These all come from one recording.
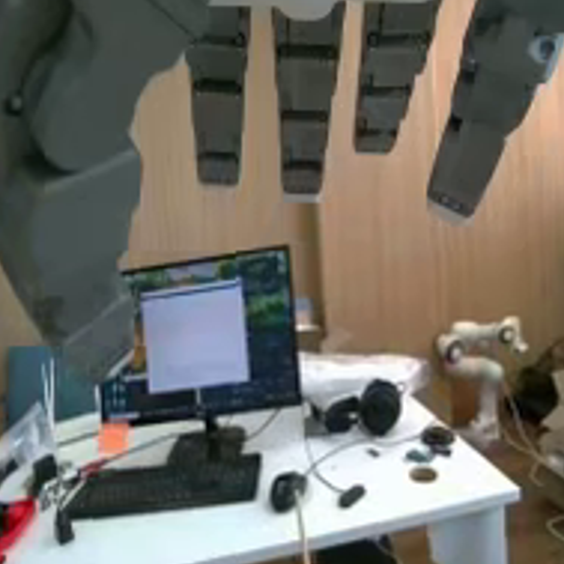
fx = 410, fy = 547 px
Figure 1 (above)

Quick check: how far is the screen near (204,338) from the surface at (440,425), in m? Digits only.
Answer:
0.64
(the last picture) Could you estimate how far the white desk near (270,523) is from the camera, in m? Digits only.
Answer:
0.78
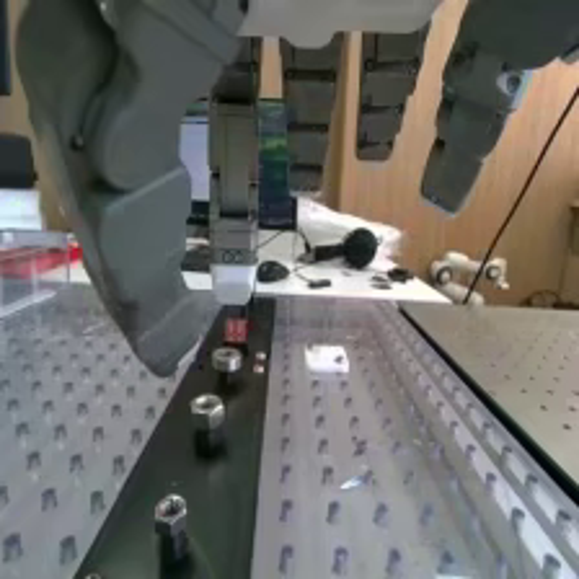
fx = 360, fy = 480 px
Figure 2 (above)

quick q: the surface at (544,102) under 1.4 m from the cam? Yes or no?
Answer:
No
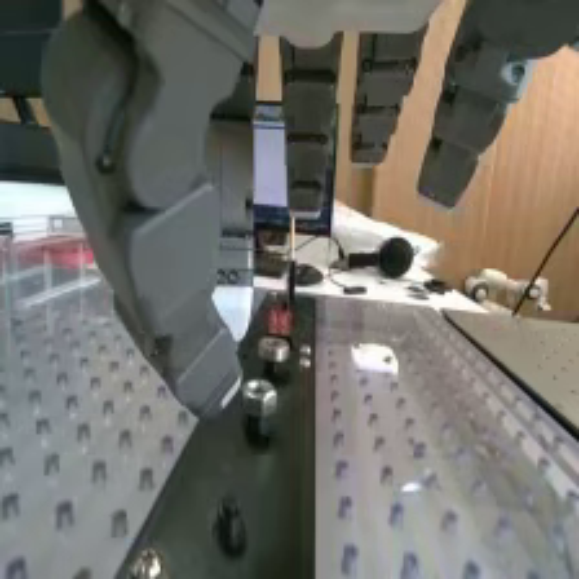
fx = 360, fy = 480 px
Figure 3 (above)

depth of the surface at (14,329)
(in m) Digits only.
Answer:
0.34
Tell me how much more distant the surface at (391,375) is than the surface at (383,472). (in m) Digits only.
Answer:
0.12
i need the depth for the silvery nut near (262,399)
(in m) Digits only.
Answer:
0.21
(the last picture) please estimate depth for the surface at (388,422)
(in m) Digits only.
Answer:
0.25
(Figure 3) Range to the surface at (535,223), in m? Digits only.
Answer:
2.67
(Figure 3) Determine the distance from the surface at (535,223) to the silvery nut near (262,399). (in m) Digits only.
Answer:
3.12
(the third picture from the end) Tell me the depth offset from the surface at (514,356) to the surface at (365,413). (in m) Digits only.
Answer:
-1.85
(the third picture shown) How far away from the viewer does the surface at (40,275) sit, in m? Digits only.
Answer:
0.39
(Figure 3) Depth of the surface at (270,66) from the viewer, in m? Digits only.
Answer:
2.66
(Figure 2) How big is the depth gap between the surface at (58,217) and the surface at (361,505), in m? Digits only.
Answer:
2.52
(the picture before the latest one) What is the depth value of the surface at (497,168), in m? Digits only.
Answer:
2.77
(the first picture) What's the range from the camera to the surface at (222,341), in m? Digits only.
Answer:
1.09
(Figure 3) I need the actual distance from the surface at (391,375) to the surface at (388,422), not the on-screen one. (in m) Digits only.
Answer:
0.07
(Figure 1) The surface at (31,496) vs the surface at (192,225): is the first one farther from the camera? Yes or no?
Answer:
No
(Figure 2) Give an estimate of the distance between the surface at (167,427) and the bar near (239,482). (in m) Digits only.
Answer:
0.07
